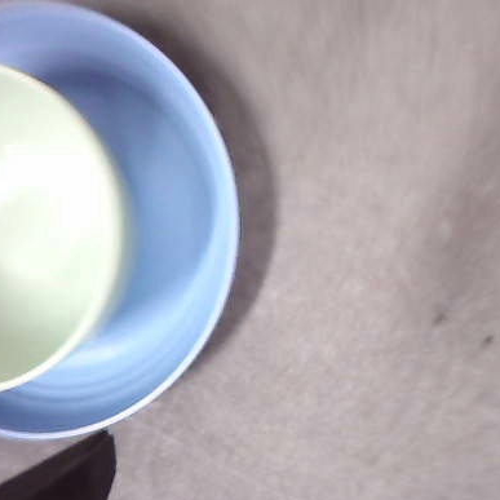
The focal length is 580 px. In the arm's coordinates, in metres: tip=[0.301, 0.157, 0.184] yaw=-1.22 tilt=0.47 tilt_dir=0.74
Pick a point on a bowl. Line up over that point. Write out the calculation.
Bowl: pixel (1, 218)
Where the gripper would land: (390, 391)
Offset right in the image ≈ -0.191 m
Offset up in the image ≈ 0.083 m
Image right, in the arm's axes = (cos(yaw), sin(yaw)) = (cos(-1.22), sin(-1.22)) = (0.344, -0.939)
Image up, in the arm's axes = (-sin(yaw), cos(yaw)) = (0.939, 0.344)
Move = offset right × image right + offset up × image up = -0.191 × (0.344, -0.939) + 0.083 × (0.939, 0.344) = (0.012, 0.208) m
New position = tip + move = (0.301, 0.157) + (0.012, 0.208) = (0.313, 0.365) m
Length of the move = √(0.012² + 0.208²) = 0.208 m
Lined up before moving (within 0.02 m)? 0.208 ≥ 0.02, so no
